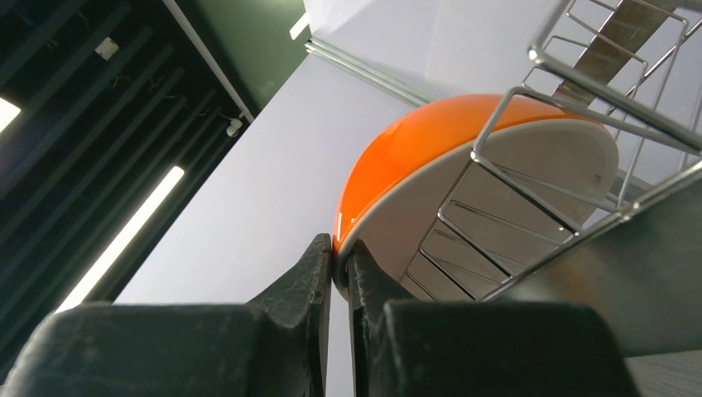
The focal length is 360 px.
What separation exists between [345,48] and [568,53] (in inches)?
20.08

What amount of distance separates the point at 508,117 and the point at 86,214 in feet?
7.89

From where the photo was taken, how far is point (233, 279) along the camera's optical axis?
30.94 inches

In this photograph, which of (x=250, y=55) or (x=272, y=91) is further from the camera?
(x=272, y=91)

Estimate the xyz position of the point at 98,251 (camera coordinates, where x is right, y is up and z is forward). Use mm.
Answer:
(-1528, -301, 2186)

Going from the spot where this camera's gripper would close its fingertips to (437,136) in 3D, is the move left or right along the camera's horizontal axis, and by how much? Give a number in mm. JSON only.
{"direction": "right", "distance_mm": 33}

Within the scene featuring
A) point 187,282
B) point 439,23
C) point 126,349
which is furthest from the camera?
point 187,282

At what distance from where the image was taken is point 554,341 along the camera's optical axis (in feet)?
0.10

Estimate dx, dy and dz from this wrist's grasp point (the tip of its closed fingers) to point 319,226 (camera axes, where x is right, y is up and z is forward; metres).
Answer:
(-0.057, -0.034, 0.654)

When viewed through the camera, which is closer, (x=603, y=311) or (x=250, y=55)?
(x=603, y=311)

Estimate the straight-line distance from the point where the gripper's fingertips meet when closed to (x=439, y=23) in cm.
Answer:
62.2

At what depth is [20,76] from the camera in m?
1.46

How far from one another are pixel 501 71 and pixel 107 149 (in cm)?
199.5

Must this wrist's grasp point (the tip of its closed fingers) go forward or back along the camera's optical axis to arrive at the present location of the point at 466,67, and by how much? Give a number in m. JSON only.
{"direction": "forward", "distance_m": 0.543}

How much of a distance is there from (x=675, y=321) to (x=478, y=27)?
64.0cm

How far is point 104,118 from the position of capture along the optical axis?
1.76 metres

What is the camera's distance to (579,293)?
0.08 m

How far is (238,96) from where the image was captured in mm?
2164

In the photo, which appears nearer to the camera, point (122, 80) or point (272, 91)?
point (122, 80)

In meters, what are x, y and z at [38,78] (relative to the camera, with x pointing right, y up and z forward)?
(-1.300, 0.524, 1.493)

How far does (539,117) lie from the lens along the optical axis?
0.11 m

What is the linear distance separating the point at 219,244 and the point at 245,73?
1493mm

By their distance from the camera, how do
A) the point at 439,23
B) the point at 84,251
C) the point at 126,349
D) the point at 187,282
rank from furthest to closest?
the point at 84,251 → the point at 187,282 → the point at 439,23 → the point at 126,349

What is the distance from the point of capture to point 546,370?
1.19 inches

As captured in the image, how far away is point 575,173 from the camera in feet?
0.44

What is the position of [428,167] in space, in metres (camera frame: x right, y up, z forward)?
(0.026, 0.011, 0.112)

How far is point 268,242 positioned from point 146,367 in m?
0.79
